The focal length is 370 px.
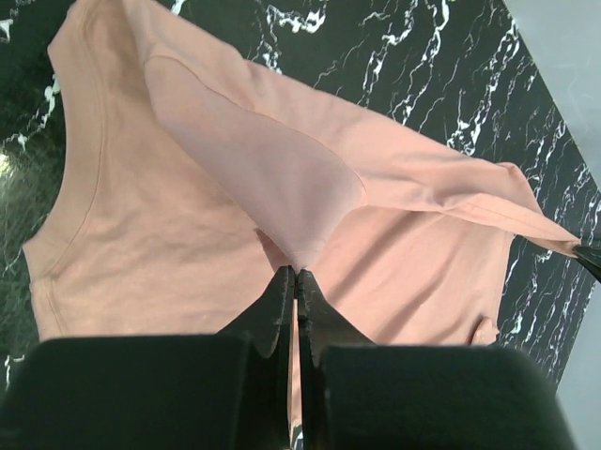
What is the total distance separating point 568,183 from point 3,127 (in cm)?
83.3

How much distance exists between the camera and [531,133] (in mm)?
594

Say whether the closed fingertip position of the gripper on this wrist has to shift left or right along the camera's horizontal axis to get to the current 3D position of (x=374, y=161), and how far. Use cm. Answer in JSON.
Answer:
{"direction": "right", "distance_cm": 8.1}

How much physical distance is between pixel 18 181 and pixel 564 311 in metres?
0.911

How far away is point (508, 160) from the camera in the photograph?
565mm

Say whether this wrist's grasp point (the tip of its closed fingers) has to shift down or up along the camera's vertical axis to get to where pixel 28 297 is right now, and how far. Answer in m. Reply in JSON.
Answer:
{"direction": "down", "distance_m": 0.030}

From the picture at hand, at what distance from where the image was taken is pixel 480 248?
1.809 feet

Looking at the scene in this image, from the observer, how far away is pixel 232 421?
0.113ft

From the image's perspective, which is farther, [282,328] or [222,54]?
[222,54]

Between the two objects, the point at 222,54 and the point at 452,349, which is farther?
the point at 222,54

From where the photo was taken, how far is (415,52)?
1.419ft

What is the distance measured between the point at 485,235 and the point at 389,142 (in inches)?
10.07

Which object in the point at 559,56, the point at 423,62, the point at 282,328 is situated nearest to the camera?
the point at 282,328

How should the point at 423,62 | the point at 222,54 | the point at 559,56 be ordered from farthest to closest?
the point at 559,56 → the point at 423,62 → the point at 222,54

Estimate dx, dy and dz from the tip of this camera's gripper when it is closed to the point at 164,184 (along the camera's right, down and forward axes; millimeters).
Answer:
(-111, -56, 150)

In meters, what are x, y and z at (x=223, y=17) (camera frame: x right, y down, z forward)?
(-0.067, -0.180, 0.308)

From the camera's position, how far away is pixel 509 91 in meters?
0.545

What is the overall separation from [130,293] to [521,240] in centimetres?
60.6

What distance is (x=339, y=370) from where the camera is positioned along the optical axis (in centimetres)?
3.5

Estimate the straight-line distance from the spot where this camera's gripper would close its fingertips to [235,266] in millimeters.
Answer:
201

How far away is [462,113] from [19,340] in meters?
0.534

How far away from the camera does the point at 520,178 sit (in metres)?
0.546

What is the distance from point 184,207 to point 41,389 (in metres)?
0.291

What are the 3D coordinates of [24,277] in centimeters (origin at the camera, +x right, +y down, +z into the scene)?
(-19.7, 3.5, 25.7)

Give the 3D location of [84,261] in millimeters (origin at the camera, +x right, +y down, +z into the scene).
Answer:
(-164, 25, 274)

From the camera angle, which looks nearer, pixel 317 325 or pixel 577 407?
pixel 317 325

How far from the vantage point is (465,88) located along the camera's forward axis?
1.605 ft
